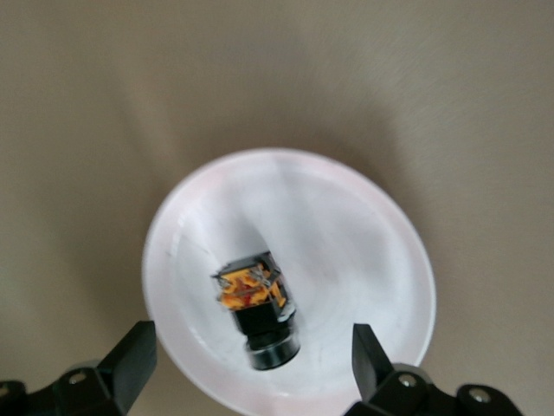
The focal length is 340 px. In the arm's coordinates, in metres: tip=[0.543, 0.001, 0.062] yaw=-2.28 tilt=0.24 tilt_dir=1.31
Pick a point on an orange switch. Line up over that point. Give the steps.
Orange switch: at (257, 308)
Spot straight below the gripper: (270, 303)
Error right in the image ≈ -0.008 m
Error up in the image ≈ -0.003 m
Image right, in the arm's axes = (cos(yaw), sin(yaw)) = (cos(-2.28), sin(-2.28)) = (-0.651, -0.759)
Image up, in the arm's axes = (-sin(yaw), cos(yaw)) = (0.759, -0.651)
Move = error right · image right + error up · image up = -0.008 · (-0.651, -0.759) + (-0.003) · (0.759, -0.651) = (0.003, 0.008) m
New position = tip + move = (0.543, 0.001) + (0.003, 0.008) = (0.546, 0.009) m
Distance to move = √(0.003² + 0.008²) = 0.009 m
Lined up before the move (within 0.02 m)? 0.009 < 0.02, so yes
